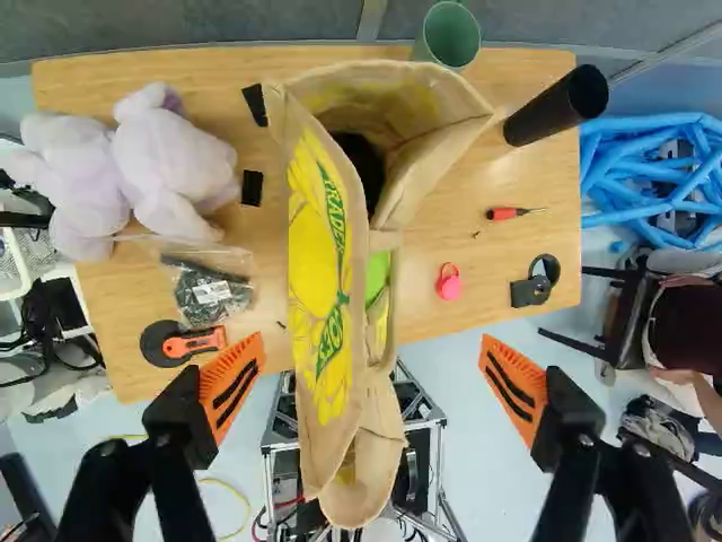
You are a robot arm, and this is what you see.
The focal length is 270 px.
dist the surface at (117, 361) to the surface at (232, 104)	499 millimetres
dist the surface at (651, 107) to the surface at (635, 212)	454 millimetres
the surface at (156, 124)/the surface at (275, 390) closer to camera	The surface at (156, 124)
